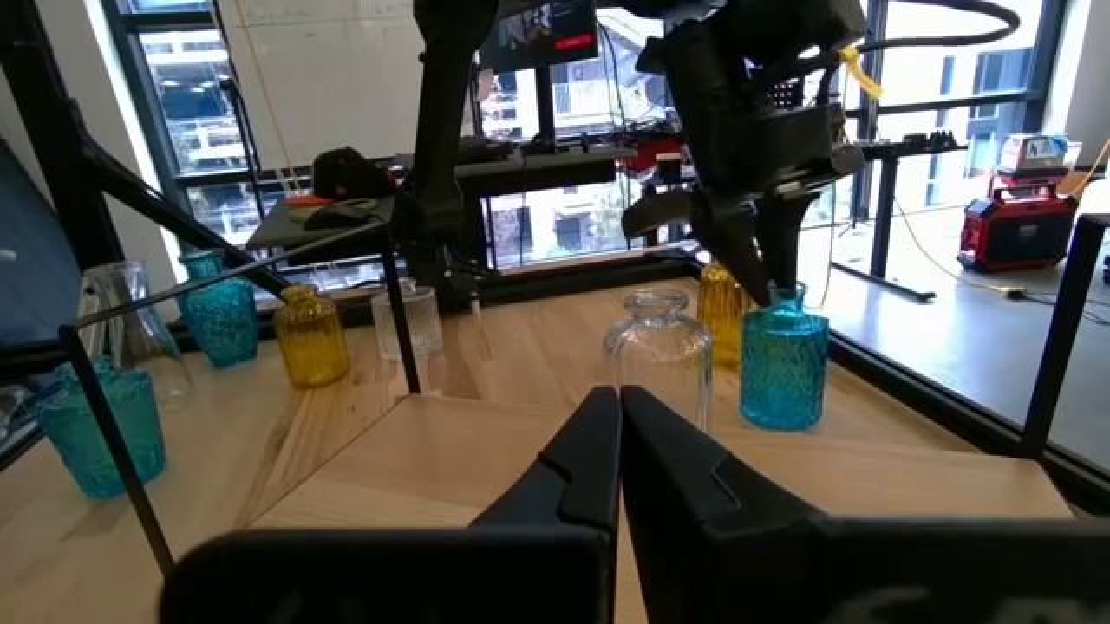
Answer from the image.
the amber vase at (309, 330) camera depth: 56.3 cm
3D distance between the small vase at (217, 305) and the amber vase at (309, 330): 13.9 cm
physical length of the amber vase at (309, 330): 10.3 cm
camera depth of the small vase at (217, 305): 61.6 cm
